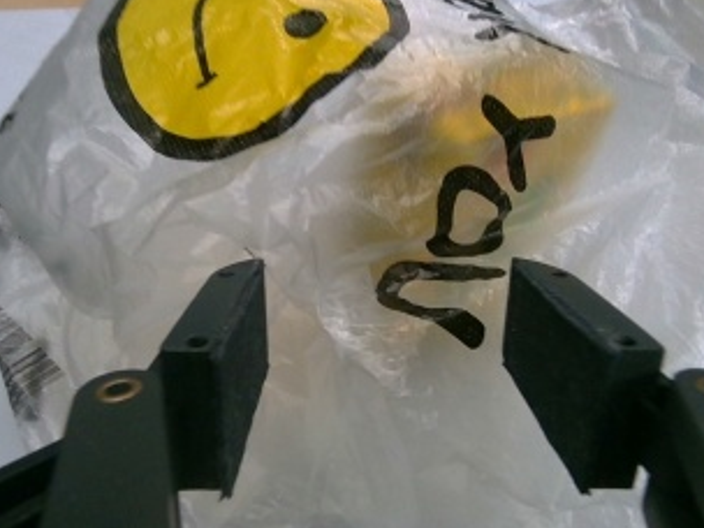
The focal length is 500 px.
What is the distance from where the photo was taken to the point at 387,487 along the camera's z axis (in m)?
0.165

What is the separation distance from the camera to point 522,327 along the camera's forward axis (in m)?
0.102

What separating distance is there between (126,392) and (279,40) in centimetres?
10.2

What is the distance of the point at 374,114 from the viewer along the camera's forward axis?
0.132m

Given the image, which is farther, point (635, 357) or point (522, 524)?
point (522, 524)

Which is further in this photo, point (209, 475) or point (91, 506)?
point (209, 475)

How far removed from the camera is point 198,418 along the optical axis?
0.230 feet

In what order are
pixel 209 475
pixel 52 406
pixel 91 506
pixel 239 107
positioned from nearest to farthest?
1. pixel 91 506
2. pixel 209 475
3. pixel 239 107
4. pixel 52 406

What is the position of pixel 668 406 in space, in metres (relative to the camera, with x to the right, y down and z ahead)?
(0.044, 0.020, 0.071)

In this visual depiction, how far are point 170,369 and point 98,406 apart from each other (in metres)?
0.011

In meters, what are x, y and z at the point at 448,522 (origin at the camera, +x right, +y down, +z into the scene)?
(0.031, 0.084, 0.163)

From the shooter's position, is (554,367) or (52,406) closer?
(554,367)

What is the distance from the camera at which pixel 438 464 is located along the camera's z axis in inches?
6.76

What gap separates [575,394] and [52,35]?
0.422 metres

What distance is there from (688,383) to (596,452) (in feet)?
0.057

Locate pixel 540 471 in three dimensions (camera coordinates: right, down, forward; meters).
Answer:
(0.065, 0.072, 0.174)

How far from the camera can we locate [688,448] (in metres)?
0.063

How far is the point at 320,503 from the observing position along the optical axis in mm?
160

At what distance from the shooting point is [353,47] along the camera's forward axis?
13.1cm

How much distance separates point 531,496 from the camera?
171 mm

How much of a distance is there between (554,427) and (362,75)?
0.094 metres

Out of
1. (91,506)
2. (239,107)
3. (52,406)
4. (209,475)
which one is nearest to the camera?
(91,506)

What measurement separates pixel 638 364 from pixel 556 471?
4.68 inches
